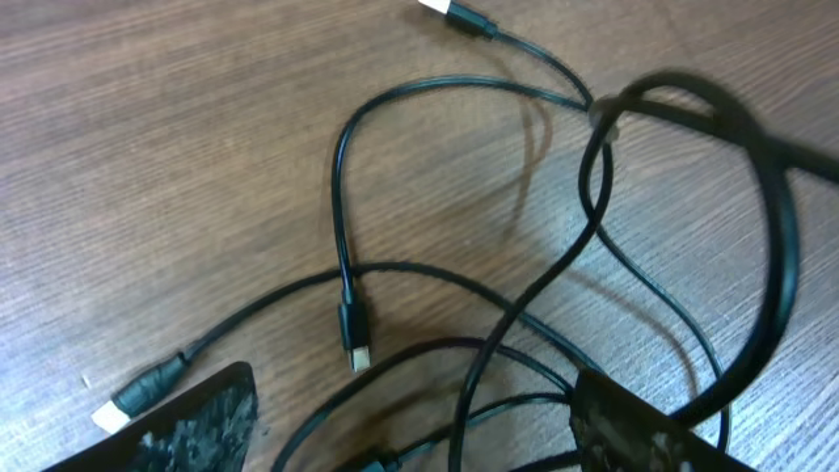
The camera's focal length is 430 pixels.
(1) Which of the small plug @ column 150, row 387 and the smaller connector @ column 350, row 310 has the smaller distance to the fingertips? Use a full sentence.
Solution: When the small plug @ column 150, row 387 and the smaller connector @ column 350, row 310 are compared by distance to the fingertips, the closer is the smaller connector.
